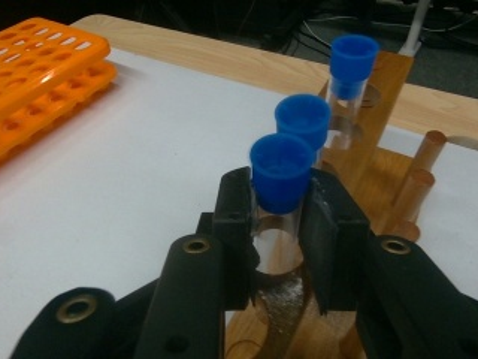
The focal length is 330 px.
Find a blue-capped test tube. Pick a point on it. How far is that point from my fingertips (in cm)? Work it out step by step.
Where the fingertips would meet: pixel (269, 198), depth: about 11.2 cm
Blue-capped test tube: pixel (353, 48), depth: about 11.8 cm
Forward = object depth - fingertip depth = 11.8 - 11.2 = 0.6 cm
Right of the fingertips: about 3.1 cm
Down from the fingertips: about -5.4 cm
Total distance = sqrt(forward^2 + right^2 + down^2) = sqrt(0.6^2 + 3.1^2 + (-5.4)^2) = 6.3 cm
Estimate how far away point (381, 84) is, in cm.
16.1
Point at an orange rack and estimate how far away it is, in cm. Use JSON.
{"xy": [12, 83], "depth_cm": 26.7}
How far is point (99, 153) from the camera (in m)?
0.271
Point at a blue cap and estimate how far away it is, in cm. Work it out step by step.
Pixel: (281, 153)
Edges: (282, 133), (282, 213)
Apparent span = 213 - 133 = 80 px
Real span: about 1.9 cm
Depth = focal length * real span / apparent span = 330 * 1.9 / 80 = 7.8 cm
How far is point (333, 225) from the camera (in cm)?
7.0
